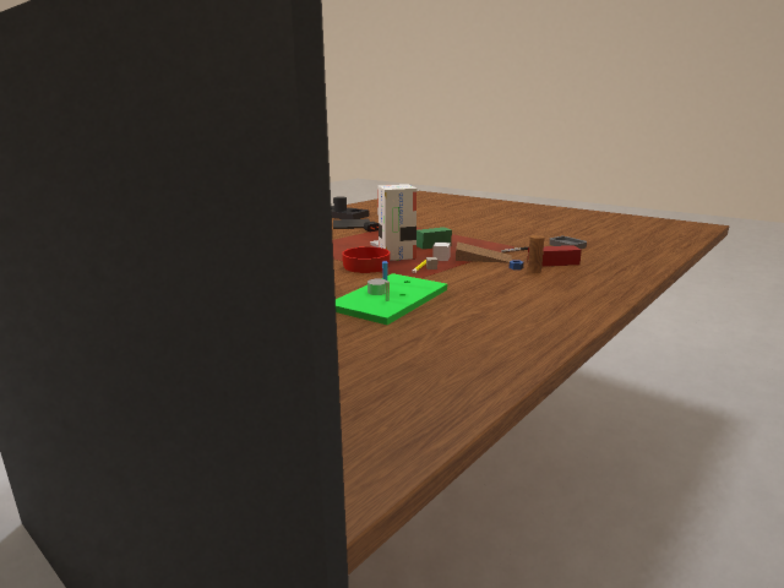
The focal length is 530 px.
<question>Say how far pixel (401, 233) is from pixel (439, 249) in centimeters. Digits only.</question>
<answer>8.9</answer>
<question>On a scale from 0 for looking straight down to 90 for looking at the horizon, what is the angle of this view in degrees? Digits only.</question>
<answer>71</answer>
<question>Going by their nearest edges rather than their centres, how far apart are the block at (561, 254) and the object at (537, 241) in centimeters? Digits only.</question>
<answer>1.8</answer>
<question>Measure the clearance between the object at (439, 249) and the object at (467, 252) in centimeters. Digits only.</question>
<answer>1.4</answer>
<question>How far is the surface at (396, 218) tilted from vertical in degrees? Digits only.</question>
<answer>0</answer>
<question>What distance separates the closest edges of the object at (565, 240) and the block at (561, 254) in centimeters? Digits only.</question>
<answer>8.9</answer>
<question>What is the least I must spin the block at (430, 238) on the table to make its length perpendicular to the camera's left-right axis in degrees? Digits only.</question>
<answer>66</answer>
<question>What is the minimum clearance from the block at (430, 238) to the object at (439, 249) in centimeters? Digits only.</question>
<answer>6.8</answer>
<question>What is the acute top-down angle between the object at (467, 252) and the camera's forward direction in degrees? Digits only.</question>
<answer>81</answer>
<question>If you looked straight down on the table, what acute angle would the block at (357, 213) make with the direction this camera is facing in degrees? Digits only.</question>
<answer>56</answer>
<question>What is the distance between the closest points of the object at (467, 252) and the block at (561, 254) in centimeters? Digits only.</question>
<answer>3.1</answer>
